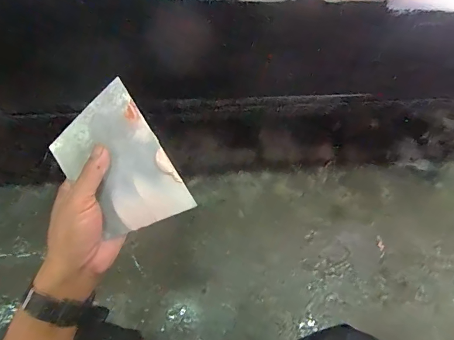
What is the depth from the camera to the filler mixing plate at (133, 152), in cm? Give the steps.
Opposite edges: (109, 82), (189, 209)
Actual span parallel to the image plane ≈ 15.3 cm
Span in pixels = √((189 − 109)² + (209 − 82)²) = 150 px
Focal length ≈ 350 px
Depth = focal length × actual span / span in pixels = 350 × 15.3 / 150 = 35.7 cm
